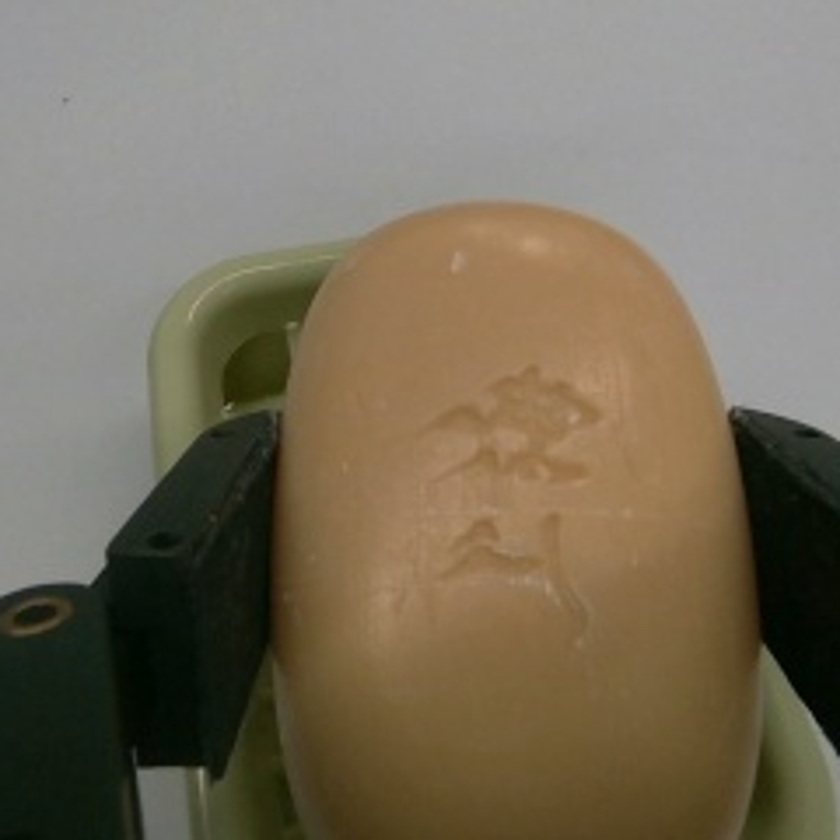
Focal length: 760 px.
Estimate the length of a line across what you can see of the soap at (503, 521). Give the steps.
Actual size ≈ 5.2 cm
Endpoints: (274, 521), (743, 521)
Size in pixels = 743 − 274 = 469 px
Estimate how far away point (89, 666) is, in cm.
6.0
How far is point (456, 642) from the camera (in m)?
0.073
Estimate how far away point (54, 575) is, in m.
0.143
